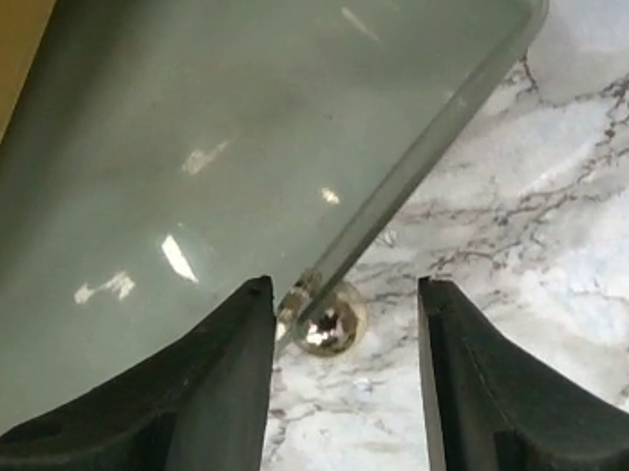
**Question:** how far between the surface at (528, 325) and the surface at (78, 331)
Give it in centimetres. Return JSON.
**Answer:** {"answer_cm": 16.1}

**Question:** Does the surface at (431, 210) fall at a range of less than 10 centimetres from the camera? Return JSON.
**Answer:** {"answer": false}

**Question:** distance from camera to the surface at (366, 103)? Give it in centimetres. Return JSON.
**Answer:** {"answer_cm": 22.5}

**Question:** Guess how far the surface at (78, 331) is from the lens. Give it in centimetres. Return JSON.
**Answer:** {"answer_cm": 26.6}

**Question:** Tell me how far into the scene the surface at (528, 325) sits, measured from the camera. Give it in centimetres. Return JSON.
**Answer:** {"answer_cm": 24.4}

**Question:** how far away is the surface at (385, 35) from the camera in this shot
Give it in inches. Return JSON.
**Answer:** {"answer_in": 8.4}

